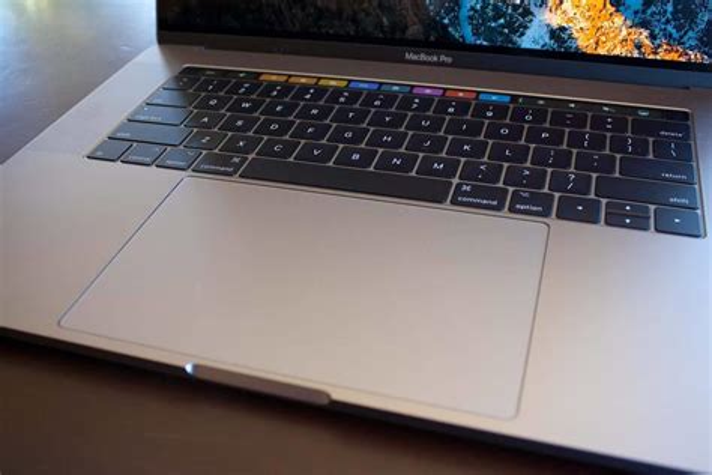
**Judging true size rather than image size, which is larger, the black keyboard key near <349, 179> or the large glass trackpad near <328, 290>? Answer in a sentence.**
That's the large glass trackpad.

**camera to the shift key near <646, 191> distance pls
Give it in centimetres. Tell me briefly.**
Around 43.2 centimetres.

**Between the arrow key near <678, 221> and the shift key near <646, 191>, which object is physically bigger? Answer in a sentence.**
The shift key is the larger one.

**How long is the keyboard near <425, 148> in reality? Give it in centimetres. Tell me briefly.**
Around 25.3 centimetres, longest side.

